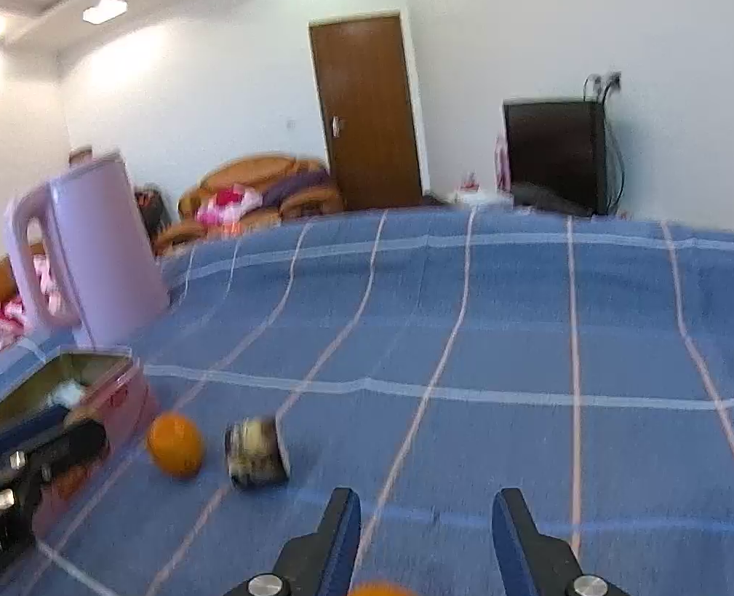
### What's the distance between pixel (484, 113) and pixel (67, 274)? Use m.
2.8 meters

### please estimate depth for pixel (202, 204)
Use m.
3.7 meters

### What is the depth value of pixel (396, 127)? Use m.
4.3 meters

### What is the depth value of pixel (484, 113)? Use m.
2.7 meters

### i need the depth for pixel (230, 162)
Use m.
4.0 meters

### Relative to the camera, is pixel (538, 297) nearer than pixel (316, 162)? Yes or no?
yes

### Give the depth of pixel (67, 274) relative to the camera. Use m.
0.4 meters

